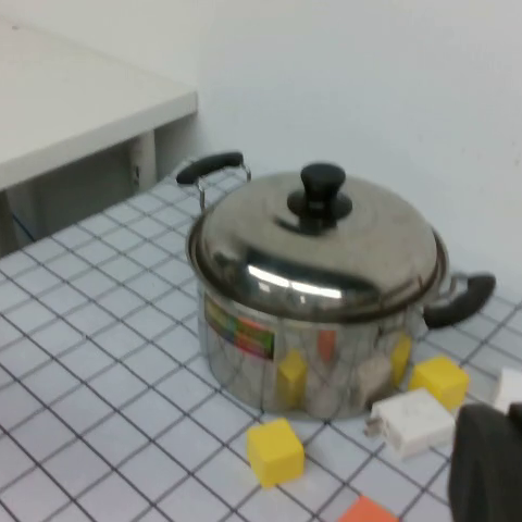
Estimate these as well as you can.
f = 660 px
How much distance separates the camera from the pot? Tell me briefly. Seen from the camera, the pot lies at a depth of 50.5 centimetres.
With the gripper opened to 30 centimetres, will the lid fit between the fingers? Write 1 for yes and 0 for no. 1
